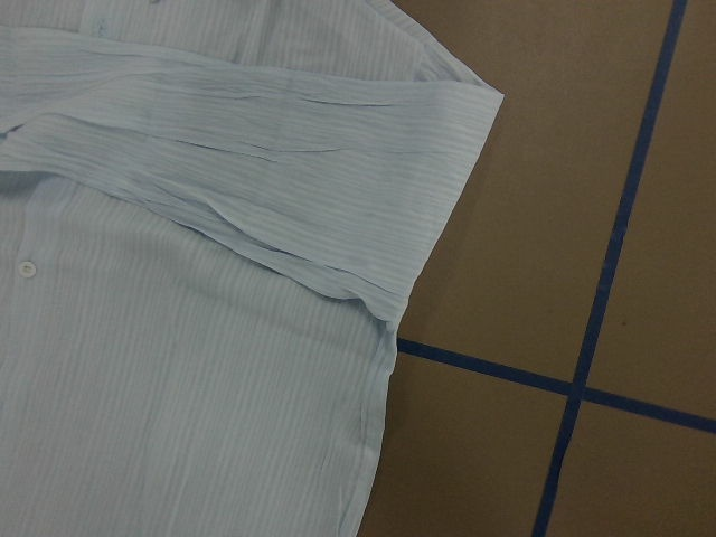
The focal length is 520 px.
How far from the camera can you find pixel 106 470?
1.247 ft

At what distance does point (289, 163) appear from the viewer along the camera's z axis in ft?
1.26

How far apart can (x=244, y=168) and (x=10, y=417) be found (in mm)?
253

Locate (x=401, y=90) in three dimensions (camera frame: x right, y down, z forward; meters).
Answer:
(0.031, -0.130, 0.381)

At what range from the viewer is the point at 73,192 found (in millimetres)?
375

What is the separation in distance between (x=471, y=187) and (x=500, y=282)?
0.07 m

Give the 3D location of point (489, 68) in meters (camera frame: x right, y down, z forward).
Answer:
(0.097, -0.148, 0.386)

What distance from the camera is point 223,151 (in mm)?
383

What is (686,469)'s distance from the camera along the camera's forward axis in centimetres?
37.7

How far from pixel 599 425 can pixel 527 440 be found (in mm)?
53

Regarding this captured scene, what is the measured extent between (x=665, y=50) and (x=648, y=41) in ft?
0.05

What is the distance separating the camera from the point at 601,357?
38.0 centimetres

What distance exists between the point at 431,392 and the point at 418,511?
88mm

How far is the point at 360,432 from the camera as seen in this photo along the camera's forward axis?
0.38 metres

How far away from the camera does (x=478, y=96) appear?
373 mm

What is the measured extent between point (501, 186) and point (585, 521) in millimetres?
254

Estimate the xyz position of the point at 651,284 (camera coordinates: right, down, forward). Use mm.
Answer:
(215, 13, 380)

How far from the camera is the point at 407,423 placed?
0.38 meters
